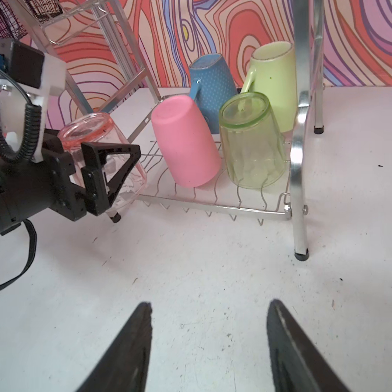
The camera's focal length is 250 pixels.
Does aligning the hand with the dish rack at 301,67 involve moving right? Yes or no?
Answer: Yes.
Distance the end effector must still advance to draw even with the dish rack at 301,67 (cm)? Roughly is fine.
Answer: 17 centimeters.
